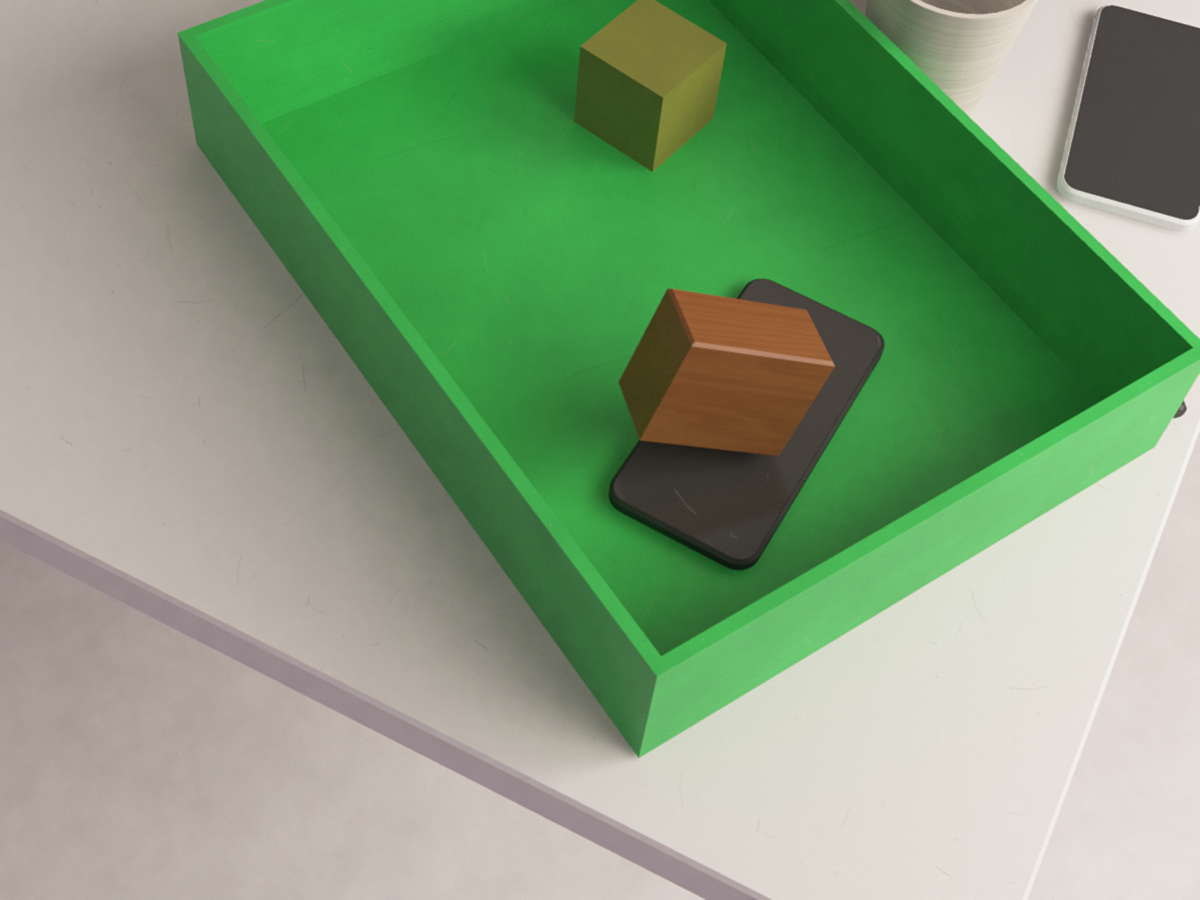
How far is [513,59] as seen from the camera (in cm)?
92.6

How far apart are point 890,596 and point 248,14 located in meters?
0.411

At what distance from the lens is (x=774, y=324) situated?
0.744 metres

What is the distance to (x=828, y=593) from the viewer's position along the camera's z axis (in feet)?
2.265

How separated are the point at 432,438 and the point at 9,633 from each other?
2.764ft

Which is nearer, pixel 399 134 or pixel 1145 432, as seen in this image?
pixel 1145 432

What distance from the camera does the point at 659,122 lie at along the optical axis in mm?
858

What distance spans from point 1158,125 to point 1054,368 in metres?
0.183

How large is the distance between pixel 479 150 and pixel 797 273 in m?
0.177

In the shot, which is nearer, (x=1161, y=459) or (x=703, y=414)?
(x=703, y=414)

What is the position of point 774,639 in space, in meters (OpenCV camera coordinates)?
(0.071, 0.077, 0.694)

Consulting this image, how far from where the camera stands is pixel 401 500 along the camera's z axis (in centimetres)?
76.7

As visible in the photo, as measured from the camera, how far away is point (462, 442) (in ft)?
2.364

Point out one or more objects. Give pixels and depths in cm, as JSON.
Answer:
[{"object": "phone", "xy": [1137, 121], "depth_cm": 92.7}, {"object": "cube", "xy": [648, 82], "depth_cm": 84.9}]

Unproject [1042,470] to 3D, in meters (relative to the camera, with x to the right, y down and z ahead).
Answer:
(0.190, 0.009, 0.737)

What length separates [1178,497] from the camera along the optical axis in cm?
163.1

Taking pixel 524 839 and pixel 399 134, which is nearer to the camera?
pixel 399 134

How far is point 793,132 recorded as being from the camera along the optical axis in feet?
2.988
